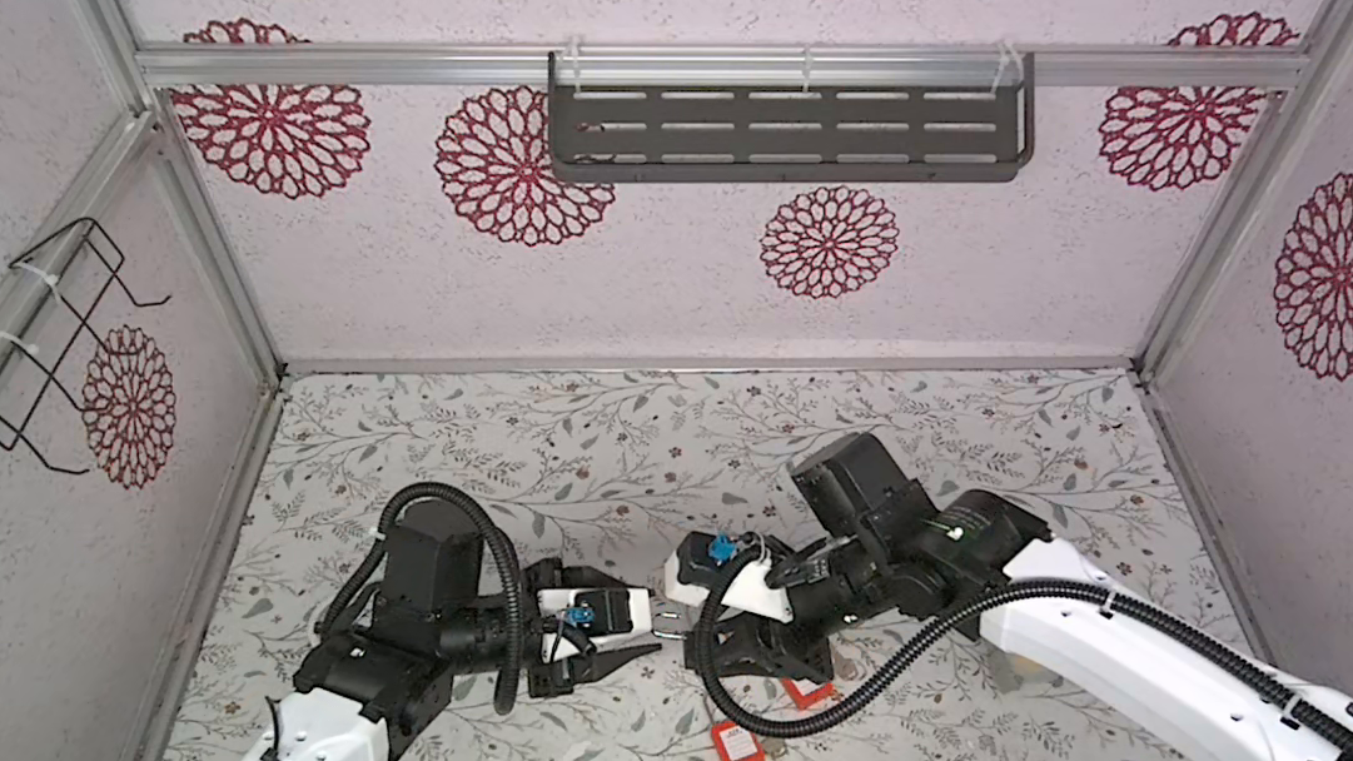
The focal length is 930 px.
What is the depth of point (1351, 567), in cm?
93.8
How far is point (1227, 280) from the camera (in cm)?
112.9
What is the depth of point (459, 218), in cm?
110.0
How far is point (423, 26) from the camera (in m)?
0.923
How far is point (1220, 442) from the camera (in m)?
1.142
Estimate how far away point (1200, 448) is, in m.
1.196
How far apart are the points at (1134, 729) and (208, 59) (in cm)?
113.7
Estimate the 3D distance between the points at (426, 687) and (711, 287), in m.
0.737
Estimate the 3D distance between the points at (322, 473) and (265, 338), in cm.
22.7
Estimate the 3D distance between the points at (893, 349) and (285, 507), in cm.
80.6
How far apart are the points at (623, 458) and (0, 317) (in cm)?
63.2
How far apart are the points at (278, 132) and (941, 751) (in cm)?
94.9
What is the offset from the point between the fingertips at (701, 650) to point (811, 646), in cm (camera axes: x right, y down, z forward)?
7.9, -1.6, -6.4
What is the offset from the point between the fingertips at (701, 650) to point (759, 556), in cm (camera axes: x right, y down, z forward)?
3.6, -8.7, -10.6
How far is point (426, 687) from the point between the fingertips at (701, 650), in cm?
23.9
